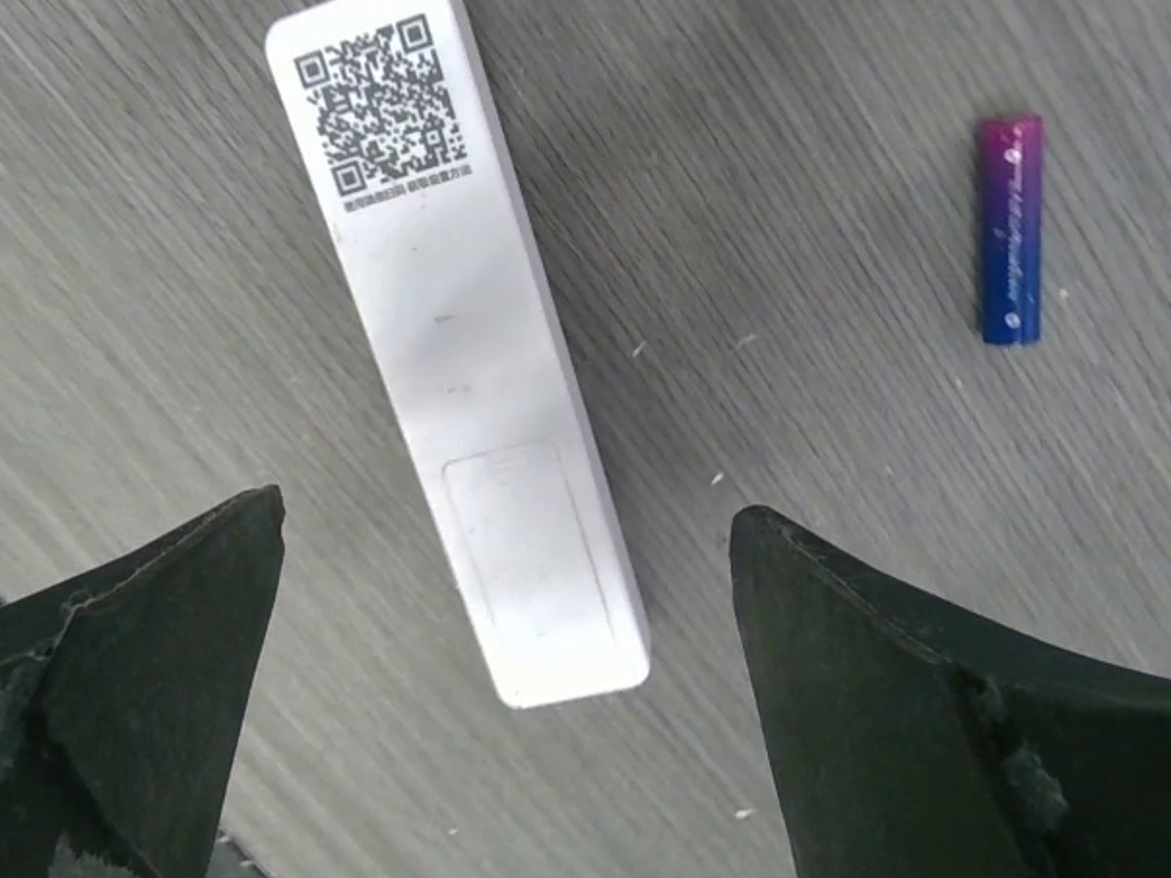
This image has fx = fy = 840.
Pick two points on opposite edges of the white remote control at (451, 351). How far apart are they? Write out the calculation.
Physical span ≈ 3.6 cm
Opposite edges: (382, 375), (555, 317)
Span in pixels = √((555 − 382)² + (375 − 317)²) = 182 px
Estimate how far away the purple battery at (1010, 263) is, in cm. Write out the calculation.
Physical span ≈ 4.2 cm
Opposite edges: (1010, 119), (1010, 344)
Span in pixels = 344 − 119 = 225 px
Distance = focal length × physical span / span in pixels = 840 × 4.2 / 225 = 15.7 cm
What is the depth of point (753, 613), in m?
0.135
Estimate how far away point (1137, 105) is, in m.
0.155
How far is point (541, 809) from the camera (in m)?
0.224
